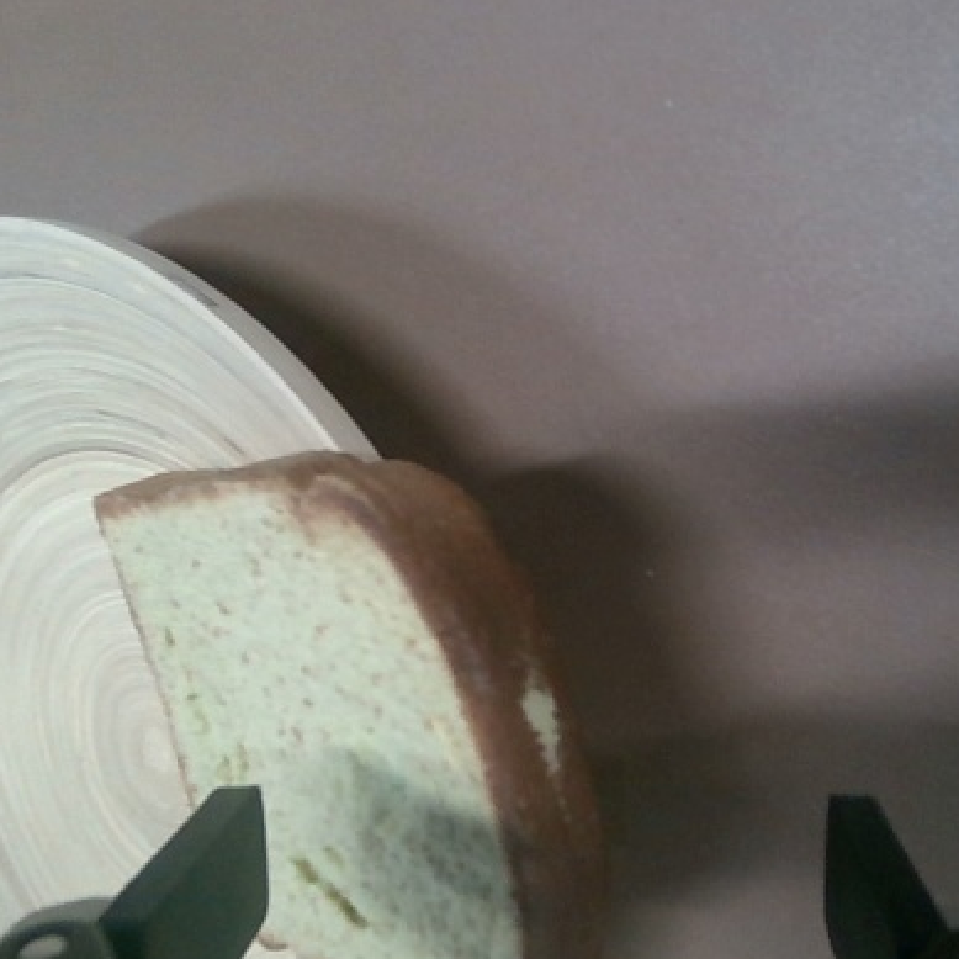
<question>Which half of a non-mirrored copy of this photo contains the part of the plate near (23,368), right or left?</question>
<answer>left</answer>
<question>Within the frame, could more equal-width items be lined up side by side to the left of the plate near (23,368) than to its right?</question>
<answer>no</answer>
